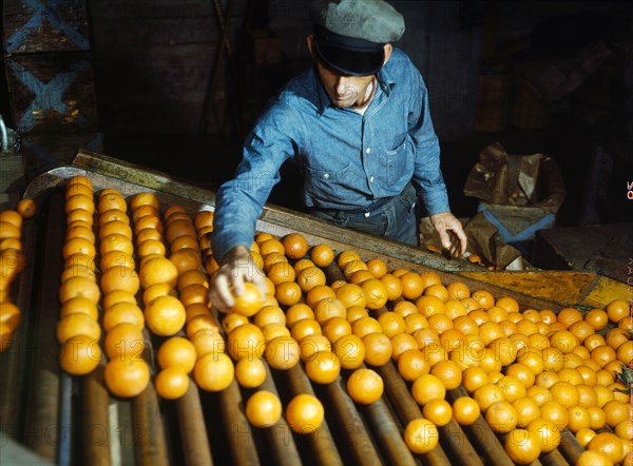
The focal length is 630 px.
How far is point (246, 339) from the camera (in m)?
2.27
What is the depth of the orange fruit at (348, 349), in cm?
233.4
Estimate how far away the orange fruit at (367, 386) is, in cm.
222.3
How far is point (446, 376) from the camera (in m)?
2.41
